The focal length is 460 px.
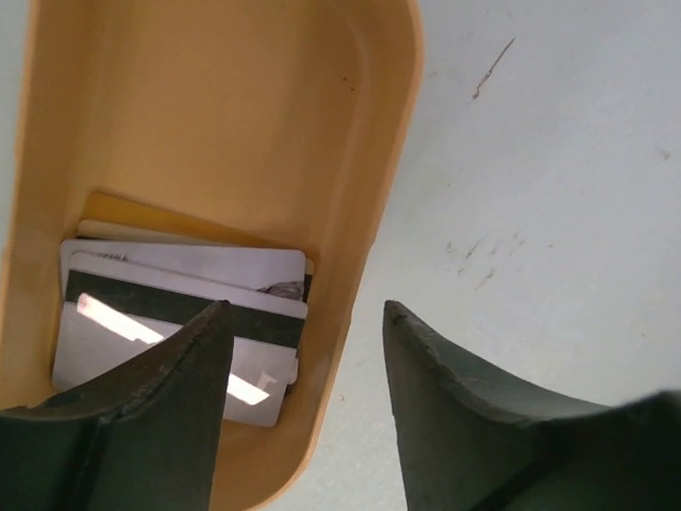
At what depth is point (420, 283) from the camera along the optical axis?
0.627 ft

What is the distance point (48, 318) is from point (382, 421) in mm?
141

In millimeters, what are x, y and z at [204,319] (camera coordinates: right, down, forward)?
(-37, 17, 121)

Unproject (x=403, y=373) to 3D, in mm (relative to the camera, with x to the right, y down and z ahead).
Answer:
(14, 26, 101)

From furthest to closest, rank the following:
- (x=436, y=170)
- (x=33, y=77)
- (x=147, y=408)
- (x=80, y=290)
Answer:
1. (x=436, y=170)
2. (x=80, y=290)
3. (x=33, y=77)
4. (x=147, y=408)

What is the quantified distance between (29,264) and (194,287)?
0.05 metres

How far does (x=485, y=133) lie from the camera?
0.594 ft

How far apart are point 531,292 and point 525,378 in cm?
4.1

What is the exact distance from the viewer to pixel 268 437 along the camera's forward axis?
177 millimetres

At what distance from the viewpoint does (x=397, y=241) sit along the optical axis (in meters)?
0.18

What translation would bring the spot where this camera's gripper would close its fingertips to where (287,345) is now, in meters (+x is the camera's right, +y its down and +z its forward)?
(-0.009, 0.016, 0.024)

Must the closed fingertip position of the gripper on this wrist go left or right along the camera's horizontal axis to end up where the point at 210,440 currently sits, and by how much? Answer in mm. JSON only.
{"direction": "left", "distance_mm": 19}

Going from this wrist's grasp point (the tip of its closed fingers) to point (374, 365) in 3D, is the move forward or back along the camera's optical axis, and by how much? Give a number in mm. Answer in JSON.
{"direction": "forward", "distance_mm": 48}

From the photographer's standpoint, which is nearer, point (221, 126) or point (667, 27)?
point (221, 126)

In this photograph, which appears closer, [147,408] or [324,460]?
[147,408]

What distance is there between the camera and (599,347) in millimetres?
213

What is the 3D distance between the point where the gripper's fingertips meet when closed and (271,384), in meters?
0.04

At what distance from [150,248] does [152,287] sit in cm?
1.4

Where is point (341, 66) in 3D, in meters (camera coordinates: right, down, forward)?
(0.000, -0.067, 0.163)

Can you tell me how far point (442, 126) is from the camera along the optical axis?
0.18 metres

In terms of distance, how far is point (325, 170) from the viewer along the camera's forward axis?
17.0 cm

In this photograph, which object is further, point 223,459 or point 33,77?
point 223,459

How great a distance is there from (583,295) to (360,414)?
11.1 cm

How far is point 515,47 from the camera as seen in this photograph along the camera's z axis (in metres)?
0.17

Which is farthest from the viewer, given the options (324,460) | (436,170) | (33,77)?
(324,460)

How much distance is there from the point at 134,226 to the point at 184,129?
3.9 centimetres

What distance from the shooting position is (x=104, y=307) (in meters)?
0.16
